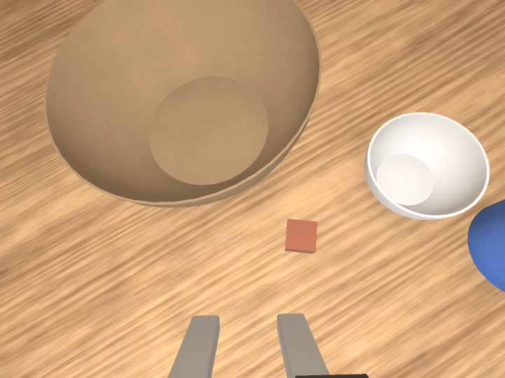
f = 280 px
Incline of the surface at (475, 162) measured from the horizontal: 83 deg
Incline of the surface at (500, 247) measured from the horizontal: 88 deg
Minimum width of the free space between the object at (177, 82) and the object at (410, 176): 2.6 in
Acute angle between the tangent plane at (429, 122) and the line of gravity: 6 deg
